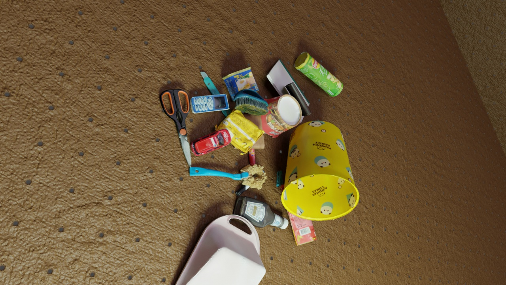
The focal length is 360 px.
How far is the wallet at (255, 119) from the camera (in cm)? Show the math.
Edge pixels: (251, 115), (260, 149)
Physical size: about 11.3 cm
Size in pixels = sqrt((260 - 251)^2 + (149 - 115)^2) = 35 px
Distance from the camera = focal length * physical size / size in pixels = 360 * 11.3 / 35 = 116.2 cm
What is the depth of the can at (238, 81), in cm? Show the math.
Edge pixels: (227, 89), (254, 78)
Physical size: about 9.4 cm
Size in pixels = sqrt((254 - 227)^2 + (89 - 78)^2) = 29 px
Distance from the camera = focal length * physical size / size in pixels = 360 * 9.4 / 29 = 116.7 cm
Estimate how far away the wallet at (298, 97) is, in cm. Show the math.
Edge pixels: (289, 83), (309, 115)
Physical size: about 12.8 cm
Size in pixels = sqrt((309 - 289)^2 + (115 - 83)^2) = 38 px
Distance from the camera = focal length * physical size / size in pixels = 360 * 12.8 / 38 = 121.3 cm
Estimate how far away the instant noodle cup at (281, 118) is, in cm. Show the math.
Edge pixels: (276, 96), (276, 137)
Physical size: about 13.6 cm
Size in pixels = 137 - 96 = 41 px
Distance from the camera = focal length * physical size / size in pixels = 360 * 13.6 / 41 = 119.4 cm
